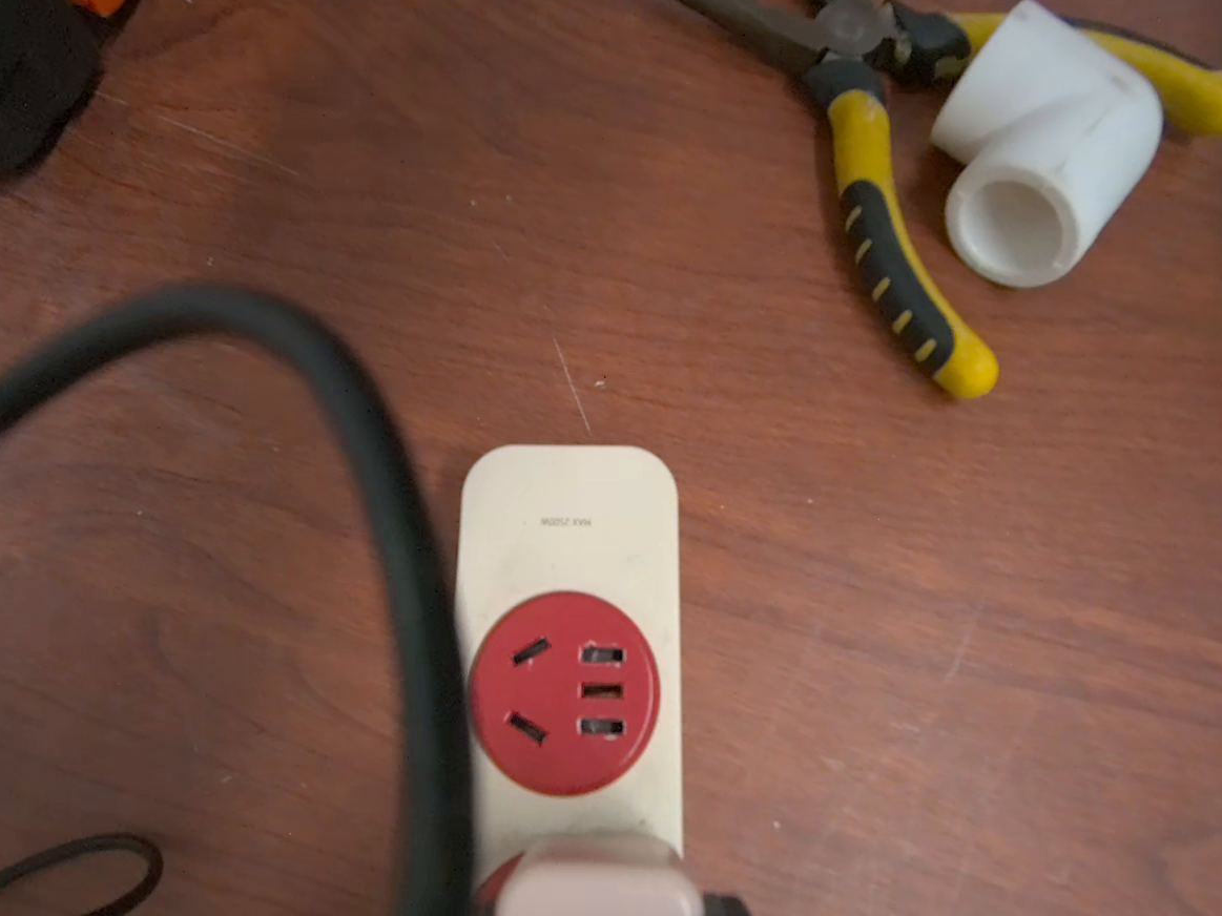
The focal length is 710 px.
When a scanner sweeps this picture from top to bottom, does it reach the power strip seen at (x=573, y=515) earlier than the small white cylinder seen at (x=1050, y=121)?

No.

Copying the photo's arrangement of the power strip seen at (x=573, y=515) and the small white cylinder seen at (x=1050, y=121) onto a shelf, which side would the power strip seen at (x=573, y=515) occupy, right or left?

Left.

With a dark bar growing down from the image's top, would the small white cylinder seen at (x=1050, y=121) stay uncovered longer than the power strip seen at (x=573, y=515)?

No.

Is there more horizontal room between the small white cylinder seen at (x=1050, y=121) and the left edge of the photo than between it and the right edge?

Yes.

